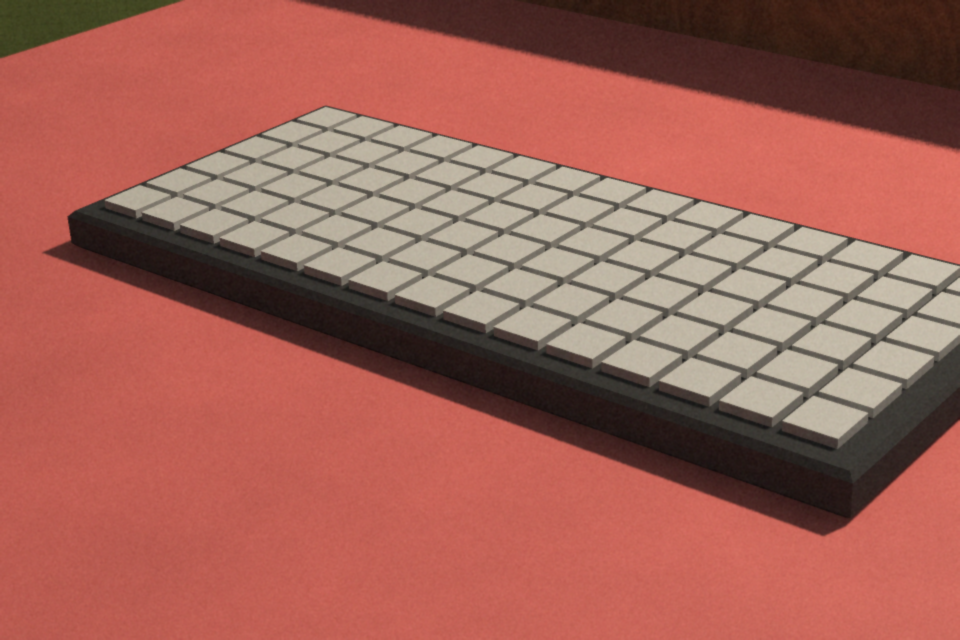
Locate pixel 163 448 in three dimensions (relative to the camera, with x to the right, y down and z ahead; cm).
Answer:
(-8.8, 3.6, 48.7)

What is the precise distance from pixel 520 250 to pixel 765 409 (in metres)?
0.123

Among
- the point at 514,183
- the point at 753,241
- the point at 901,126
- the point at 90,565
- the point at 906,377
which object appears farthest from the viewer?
the point at 901,126

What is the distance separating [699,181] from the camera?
0.644 m

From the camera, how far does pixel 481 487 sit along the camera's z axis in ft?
1.517

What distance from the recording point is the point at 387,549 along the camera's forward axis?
1.438 ft

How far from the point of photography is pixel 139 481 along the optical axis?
1.548 ft

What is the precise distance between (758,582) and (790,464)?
0.126 ft

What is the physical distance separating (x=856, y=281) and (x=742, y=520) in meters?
0.112

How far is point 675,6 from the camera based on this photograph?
31.42 inches

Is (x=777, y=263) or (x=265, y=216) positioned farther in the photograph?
(x=265, y=216)

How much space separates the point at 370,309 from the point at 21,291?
131 millimetres

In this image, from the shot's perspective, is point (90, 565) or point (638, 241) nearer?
point (90, 565)

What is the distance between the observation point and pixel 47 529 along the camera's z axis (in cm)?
45.3

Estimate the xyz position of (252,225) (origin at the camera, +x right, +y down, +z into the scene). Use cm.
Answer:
(-7.5, -3.1, 58.1)

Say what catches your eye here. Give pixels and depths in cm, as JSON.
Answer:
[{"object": "keyboard", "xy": [570, 295], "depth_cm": 52.4}]

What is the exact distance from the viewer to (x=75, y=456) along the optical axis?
0.485m

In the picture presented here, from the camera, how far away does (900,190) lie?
0.629 meters
